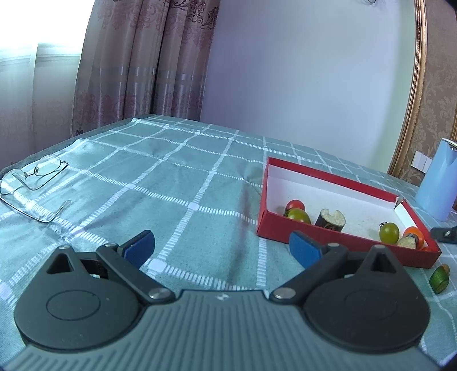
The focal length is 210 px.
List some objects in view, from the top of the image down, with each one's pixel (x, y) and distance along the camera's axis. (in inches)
- patterned curtain: [138, 57], 28.5 in
- red tomato: [295, 203], 10.4 in
- red and white box: [364, 207], 13.4 in
- green tomato: [298, 214], 8.9 in
- green tomato: [389, 233], 9.2 in

